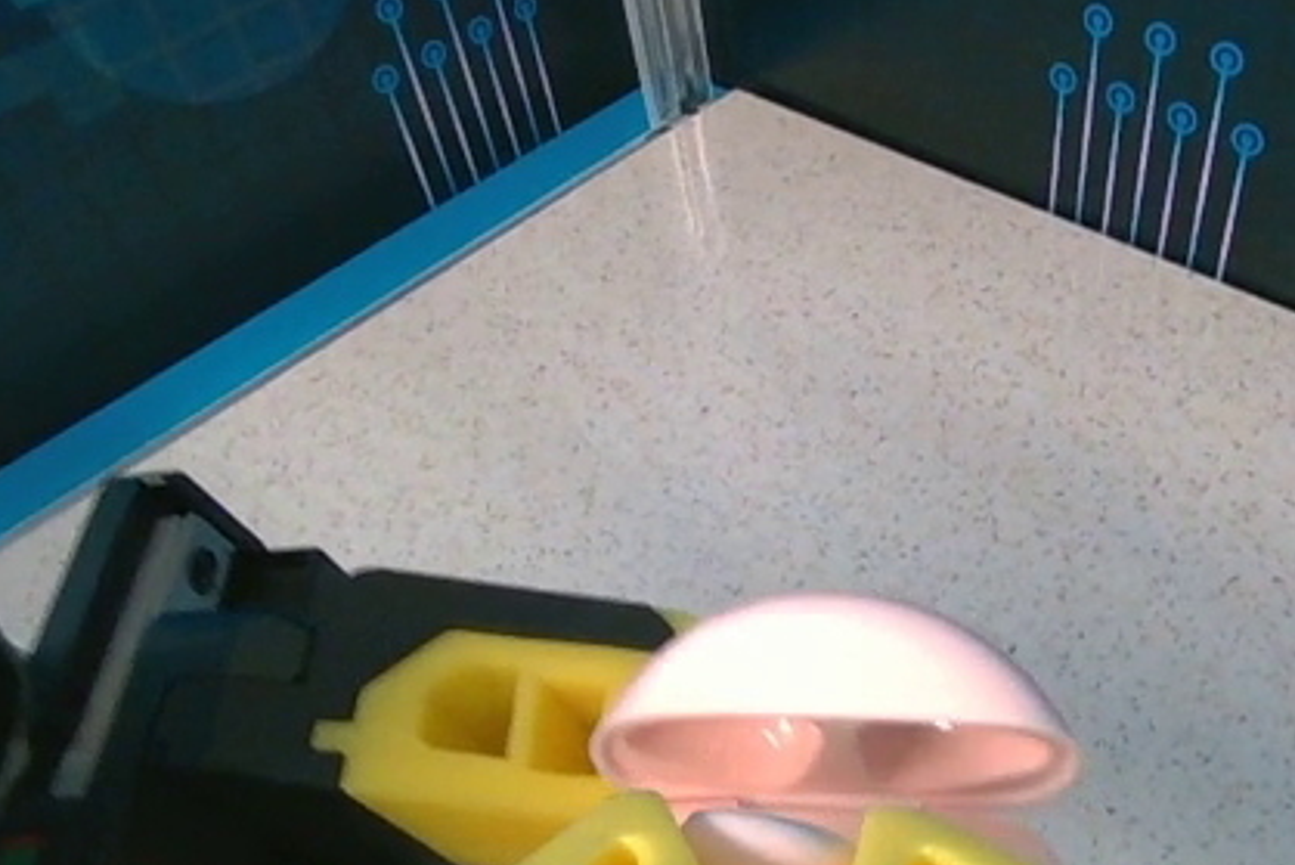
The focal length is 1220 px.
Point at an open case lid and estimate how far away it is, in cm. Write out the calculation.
Position in the image: (841, 711)
Edge pixels: (608, 708), (1051, 708)
Size in the image = 1051 - 608 = 443 px
True size ≈ 4.2 cm
Distance from the camera = focal length * true size / size in the image = 1220 * 4.2 / 443 = 11.6 cm
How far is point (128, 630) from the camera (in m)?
0.143
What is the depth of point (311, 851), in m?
0.146
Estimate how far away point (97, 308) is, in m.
0.686
